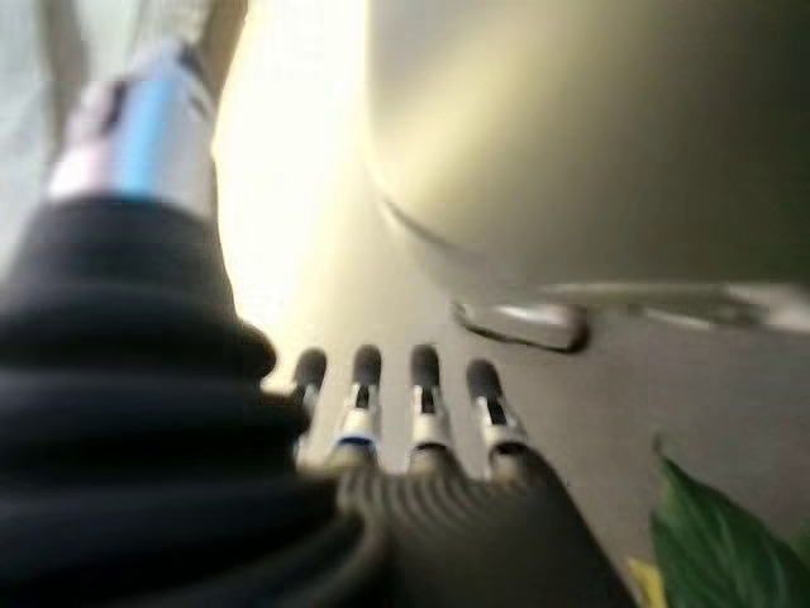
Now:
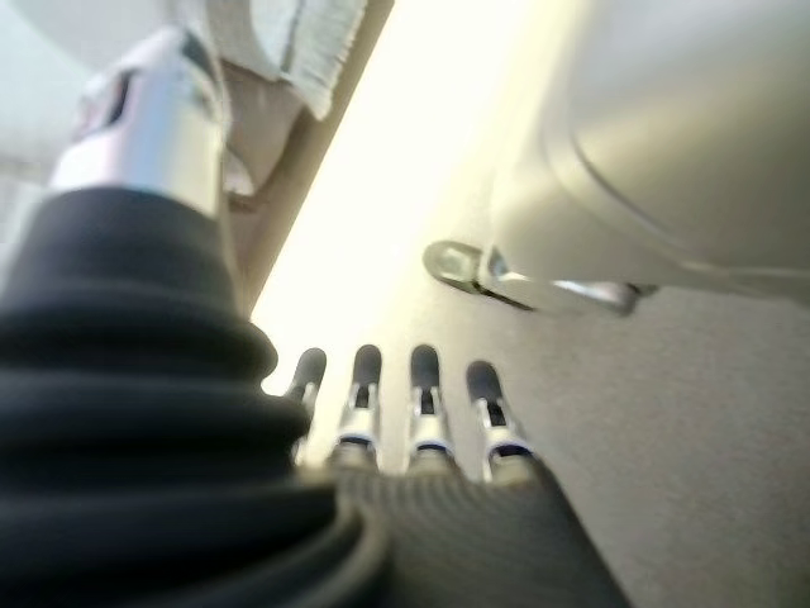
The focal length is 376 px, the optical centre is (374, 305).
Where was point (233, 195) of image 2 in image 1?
hidden
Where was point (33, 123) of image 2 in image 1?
out of view
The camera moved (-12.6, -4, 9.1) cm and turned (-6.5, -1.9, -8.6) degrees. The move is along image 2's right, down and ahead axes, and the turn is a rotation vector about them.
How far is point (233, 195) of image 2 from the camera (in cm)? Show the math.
Match in image 1: hidden, so can't triangulate
Estimated depth ≈ 43.4 cm
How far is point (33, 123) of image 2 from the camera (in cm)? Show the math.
Match in image 1: out of view, so can't triangulate
Estimated depth ≈ 32.2 cm
